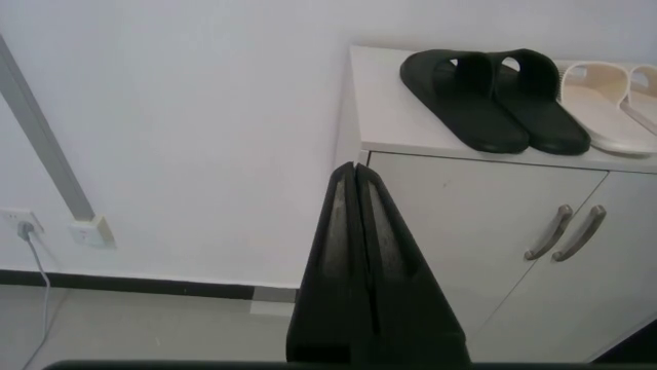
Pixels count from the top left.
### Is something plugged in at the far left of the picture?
Yes, a plug with a cord is plugged in there.

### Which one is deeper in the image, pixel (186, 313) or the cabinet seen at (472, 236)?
pixel (186, 313)

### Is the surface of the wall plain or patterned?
Plain

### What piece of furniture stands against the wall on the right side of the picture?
A white cabinet

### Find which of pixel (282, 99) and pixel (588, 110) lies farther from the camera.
pixel (282, 99)

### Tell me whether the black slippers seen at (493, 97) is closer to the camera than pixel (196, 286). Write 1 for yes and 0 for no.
1

